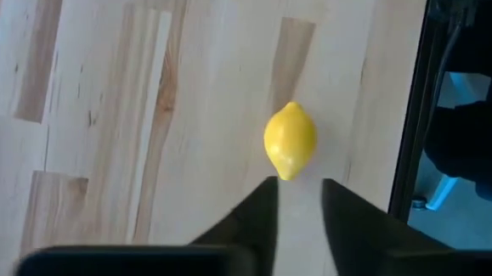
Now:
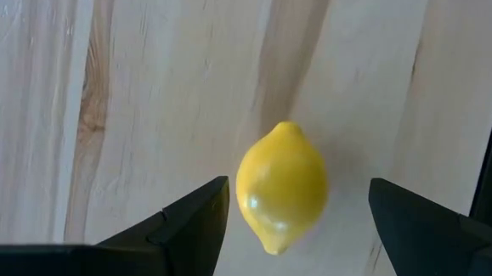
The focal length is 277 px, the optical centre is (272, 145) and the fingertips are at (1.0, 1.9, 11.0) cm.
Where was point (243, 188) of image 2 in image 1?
[268, 141]
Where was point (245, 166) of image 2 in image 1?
[268, 128]
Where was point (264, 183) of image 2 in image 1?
[281, 137]
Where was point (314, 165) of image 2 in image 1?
[309, 125]
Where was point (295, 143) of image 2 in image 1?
[297, 114]
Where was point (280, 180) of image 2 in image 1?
[290, 135]
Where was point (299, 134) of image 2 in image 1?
[300, 108]
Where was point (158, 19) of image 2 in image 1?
[209, 42]
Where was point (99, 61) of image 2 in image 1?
[171, 65]
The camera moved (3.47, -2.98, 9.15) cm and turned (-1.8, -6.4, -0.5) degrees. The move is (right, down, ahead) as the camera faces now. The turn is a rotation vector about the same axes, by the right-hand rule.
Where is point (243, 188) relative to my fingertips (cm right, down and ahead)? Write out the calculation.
Match in image 1: (268, 141)
Lens distortion: small
Without the rotation = (268, 141) rotated by (1.8, 6.4, 0.5) degrees = (299, 132)
Disparity in x = 299 − 243 = 56 px
Pixels from centre = 299 − 272 = 27 px
Depth = (focal length × move right − pixels from centre × move ahead) / disparity = (277 × 3.47 − 27 × 9.15) / 56 = (961.19 − 247.05) / 56 = 714.14 / 56 = 12.8 cm
Right of the camera = (x − centre x) × depth / focal length = (243 − 272) × 12.8 / 277 = -1.3 cm
Down from the camera = (y − centre y) × depth / focal length = (188 − 145) × 12.8 / 277 = 2.0 cm
Offset = (right, down, depth) − fingertips = (-1.3, 2.0, 12.8) − (1.0, 1.9, 11.0) = (-2.3, 0.1, 1.8) cm
Between the fingers? no
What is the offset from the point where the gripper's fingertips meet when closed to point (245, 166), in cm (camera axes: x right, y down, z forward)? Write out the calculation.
Match in image 1: (268, 128)
Lens distortion: small
Without the rotation = (268, 128) rotated by (1.8, 6.4, 0.5) degrees = (299, 119)
Disparity in x = 299 − 245 = 54 px
Pixels from centre = 299 − 272 = 27 px
Depth = (focal length × move right − pixels from centre × move ahead) / disparity = (277 × 3.47 − 27 × 9.15) / 54 = (961.19 − 247.05) / 54 = 714.14 / 54 = 13.2 cm
Right of the camera = (x − centre x) × depth / focal length = (245 − 272) × 13.2 / 277 = -1.3 cm
Down from the camera = (y − centre y) × depth / focal length = (166 − 145) × 13.2 / 277 = 1.0 cm
Offset = (right, down, depth) − fingertips = (-1.3, 1.0, 13.2) − (1.0, 1.9, 11.0) = (-2.3, -0.9, 2.2) cm
Between the fingers? no
